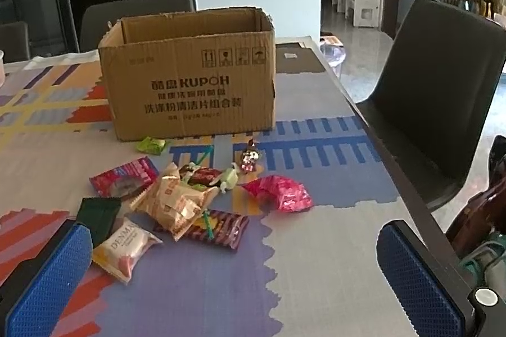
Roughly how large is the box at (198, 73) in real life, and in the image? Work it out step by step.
Real size ≈ 23.1 cm
Edge pixels: (102, 81), (275, 67)
Size in pixels = √((275 - 102)² + (81 - 67)²) = 174 px
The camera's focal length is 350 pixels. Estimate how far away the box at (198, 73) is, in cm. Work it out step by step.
Depth = focal length · real size / size in pixels = 350 · 23.1 / 174 = 46.5 cm
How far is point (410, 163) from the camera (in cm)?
75.6
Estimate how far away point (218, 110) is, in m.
0.47
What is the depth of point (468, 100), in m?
0.64
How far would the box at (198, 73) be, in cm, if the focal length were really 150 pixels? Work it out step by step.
Depth = focal length · real size / size in pixels = 150 · 23.1 / 174 = 19.9 cm
